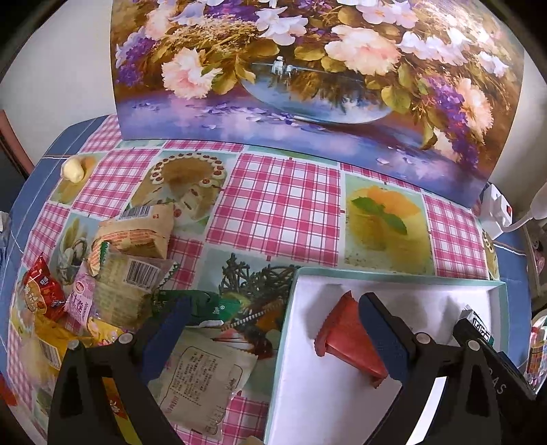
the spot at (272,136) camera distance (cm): 23
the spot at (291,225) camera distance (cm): 20
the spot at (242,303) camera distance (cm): 17
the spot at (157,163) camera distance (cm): 24
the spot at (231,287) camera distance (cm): 17
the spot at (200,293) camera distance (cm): 13
